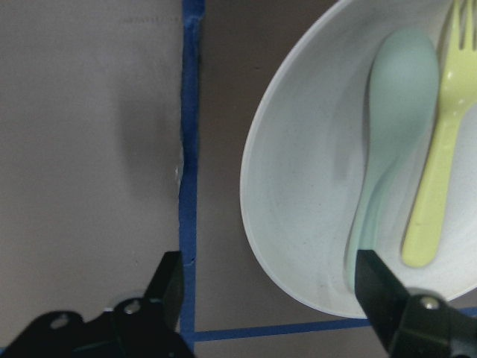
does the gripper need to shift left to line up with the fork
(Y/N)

N

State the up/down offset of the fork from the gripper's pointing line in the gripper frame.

up 7.6 cm

